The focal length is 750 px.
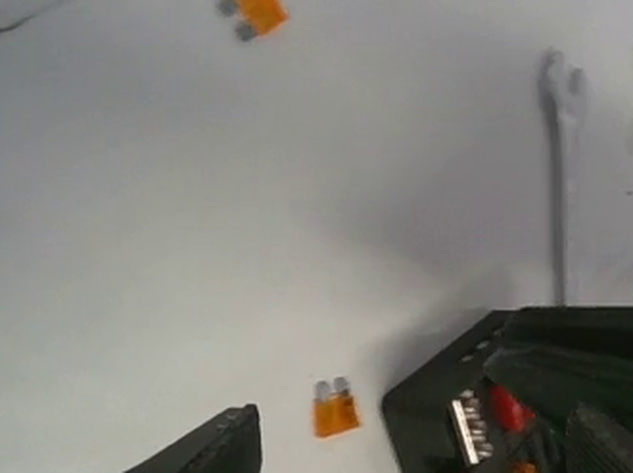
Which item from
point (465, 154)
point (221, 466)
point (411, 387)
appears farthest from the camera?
point (465, 154)

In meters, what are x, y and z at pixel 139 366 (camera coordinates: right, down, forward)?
(-0.051, 0.038, 0.223)

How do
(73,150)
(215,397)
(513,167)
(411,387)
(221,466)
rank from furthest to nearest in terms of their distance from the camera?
1. (513,167)
2. (411,387)
3. (215,397)
4. (73,150)
5. (221,466)

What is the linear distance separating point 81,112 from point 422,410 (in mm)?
152

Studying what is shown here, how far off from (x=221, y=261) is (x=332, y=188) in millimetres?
54

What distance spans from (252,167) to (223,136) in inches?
0.54

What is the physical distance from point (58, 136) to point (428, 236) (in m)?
0.150

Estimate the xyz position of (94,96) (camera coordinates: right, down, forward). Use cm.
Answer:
(-6.0, -3.7, 22.0)

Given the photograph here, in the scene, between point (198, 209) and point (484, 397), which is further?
point (484, 397)

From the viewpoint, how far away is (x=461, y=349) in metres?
0.304

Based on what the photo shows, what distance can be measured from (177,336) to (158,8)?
9.6 cm

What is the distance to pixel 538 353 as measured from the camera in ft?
0.670

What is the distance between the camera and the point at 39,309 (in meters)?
0.206

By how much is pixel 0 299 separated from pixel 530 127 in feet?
0.821

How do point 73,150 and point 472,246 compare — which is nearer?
point 73,150

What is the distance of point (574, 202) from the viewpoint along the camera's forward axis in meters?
0.381

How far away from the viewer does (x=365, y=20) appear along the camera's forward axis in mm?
288

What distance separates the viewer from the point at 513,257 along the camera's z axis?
345 millimetres

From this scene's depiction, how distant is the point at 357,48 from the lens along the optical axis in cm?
28.6

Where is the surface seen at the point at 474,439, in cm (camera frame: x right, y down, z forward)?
(6.1, 7.9, 28.0)

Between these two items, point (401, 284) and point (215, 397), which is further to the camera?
point (401, 284)

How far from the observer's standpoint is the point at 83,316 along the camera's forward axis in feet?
0.700

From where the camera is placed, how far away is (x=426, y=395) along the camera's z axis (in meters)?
0.275
